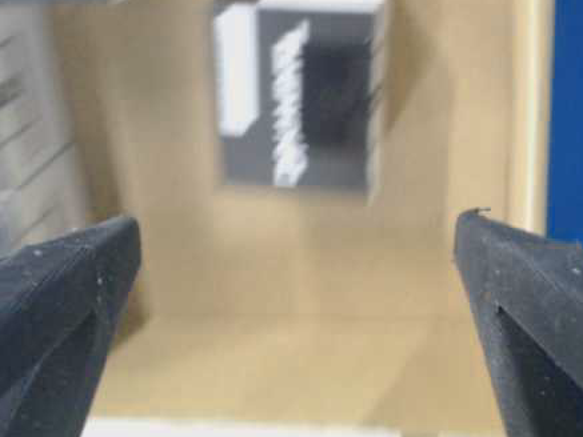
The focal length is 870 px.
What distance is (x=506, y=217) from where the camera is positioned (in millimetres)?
315

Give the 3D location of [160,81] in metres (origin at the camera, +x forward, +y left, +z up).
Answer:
(0.315, 0.048, 0.050)

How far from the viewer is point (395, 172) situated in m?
0.315

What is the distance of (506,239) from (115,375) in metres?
0.228

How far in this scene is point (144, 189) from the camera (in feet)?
1.098

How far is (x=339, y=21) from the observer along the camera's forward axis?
23.5cm

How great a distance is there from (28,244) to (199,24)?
0.096 metres

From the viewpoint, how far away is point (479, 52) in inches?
11.48

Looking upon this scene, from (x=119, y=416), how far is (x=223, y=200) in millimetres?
88

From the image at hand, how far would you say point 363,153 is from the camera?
252mm

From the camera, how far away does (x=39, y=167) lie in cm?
29.8

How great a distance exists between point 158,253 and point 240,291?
3.6 centimetres

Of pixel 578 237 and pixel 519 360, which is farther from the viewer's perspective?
pixel 578 237

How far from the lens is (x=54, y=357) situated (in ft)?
0.421

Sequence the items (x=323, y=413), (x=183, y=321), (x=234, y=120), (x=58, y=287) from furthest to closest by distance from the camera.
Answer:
(x=183, y=321) > (x=323, y=413) > (x=234, y=120) > (x=58, y=287)

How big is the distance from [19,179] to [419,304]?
156 mm

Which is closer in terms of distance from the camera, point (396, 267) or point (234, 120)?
point (234, 120)

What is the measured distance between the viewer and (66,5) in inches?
12.12

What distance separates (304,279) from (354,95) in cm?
11.4

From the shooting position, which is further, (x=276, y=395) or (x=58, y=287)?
(x=276, y=395)

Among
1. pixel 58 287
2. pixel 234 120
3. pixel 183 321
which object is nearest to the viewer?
pixel 58 287

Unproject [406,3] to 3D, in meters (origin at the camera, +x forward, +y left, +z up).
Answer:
(0.289, -0.038, 0.071)

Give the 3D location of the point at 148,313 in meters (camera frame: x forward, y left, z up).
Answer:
(0.359, 0.059, -0.040)
